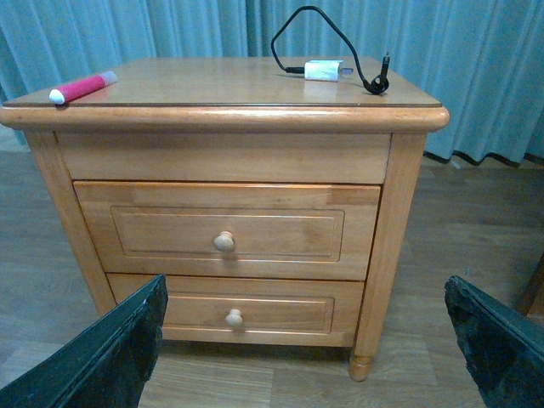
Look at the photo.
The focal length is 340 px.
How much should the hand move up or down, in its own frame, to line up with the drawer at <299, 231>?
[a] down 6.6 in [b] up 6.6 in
[a] down 6.6 in
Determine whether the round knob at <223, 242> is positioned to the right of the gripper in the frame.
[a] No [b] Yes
[a] No
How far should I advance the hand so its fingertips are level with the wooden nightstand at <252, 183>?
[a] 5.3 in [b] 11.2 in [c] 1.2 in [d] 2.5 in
[b] 11.2 in
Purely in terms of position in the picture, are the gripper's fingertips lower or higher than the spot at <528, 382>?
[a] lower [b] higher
[b] higher
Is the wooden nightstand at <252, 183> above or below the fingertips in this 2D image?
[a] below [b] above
[b] above
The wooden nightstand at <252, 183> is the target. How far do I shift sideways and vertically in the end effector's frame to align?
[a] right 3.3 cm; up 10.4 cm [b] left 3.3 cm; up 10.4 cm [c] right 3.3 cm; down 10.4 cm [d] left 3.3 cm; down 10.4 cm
[d] left 3.3 cm; down 10.4 cm
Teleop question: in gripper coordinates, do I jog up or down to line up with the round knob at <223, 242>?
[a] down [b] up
[a] down
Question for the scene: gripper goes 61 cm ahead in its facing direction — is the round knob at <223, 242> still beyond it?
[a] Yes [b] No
[b] No
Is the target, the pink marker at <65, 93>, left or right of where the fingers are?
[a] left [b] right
[a] left
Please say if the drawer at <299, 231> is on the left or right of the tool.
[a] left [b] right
[b] right
